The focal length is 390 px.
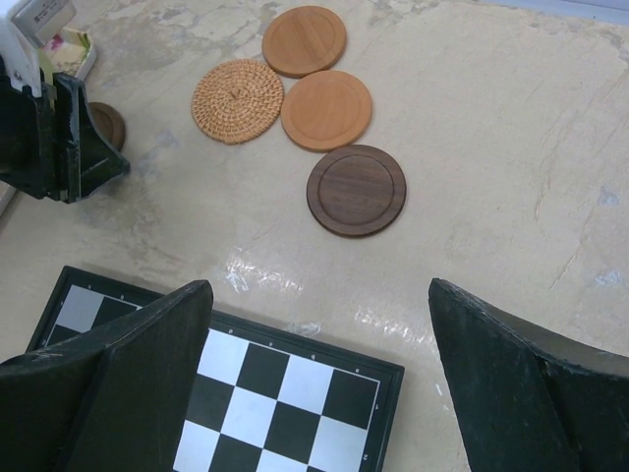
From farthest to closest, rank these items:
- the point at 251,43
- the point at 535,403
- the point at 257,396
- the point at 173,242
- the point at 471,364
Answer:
the point at 251,43 > the point at 173,242 > the point at 257,396 > the point at 471,364 > the point at 535,403

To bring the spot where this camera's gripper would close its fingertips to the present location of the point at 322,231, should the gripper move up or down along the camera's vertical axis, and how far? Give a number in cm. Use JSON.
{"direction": "up", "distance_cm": 2.7}

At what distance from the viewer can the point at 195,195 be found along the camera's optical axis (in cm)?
38.0

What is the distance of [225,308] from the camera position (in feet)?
1.128

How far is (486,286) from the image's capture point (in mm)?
317

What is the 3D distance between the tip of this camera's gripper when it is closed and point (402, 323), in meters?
0.189

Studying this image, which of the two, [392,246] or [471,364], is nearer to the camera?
[471,364]

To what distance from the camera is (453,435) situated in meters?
0.291

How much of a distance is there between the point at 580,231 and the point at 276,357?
0.270 metres

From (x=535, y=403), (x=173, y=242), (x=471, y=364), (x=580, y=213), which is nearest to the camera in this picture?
(x=535, y=403)

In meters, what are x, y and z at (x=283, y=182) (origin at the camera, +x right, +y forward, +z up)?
(-0.037, 0.370, 0.057)

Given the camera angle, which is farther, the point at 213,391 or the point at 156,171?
the point at 156,171

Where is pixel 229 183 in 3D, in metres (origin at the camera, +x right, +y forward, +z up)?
(-0.091, 0.378, 0.057)

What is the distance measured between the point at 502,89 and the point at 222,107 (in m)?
0.276

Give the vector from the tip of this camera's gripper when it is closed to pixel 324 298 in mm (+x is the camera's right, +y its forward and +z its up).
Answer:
(3, 184, -31)

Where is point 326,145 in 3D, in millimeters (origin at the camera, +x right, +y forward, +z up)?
(4, 368, 92)

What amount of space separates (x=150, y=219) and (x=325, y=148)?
0.607 ft

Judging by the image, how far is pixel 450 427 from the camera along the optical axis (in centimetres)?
29.3

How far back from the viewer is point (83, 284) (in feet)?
1.142

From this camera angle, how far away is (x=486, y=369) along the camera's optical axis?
0.098 m

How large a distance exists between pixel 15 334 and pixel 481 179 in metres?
0.458

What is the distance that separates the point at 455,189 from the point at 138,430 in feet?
1.030

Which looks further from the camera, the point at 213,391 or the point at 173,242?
the point at 173,242

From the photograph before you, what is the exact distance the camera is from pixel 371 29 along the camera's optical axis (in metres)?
0.405

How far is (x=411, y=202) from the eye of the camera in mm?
346

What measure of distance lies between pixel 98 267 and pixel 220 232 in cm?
12.6

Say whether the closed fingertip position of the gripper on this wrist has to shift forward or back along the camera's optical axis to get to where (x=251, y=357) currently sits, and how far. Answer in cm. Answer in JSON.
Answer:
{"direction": "forward", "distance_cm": 15.9}
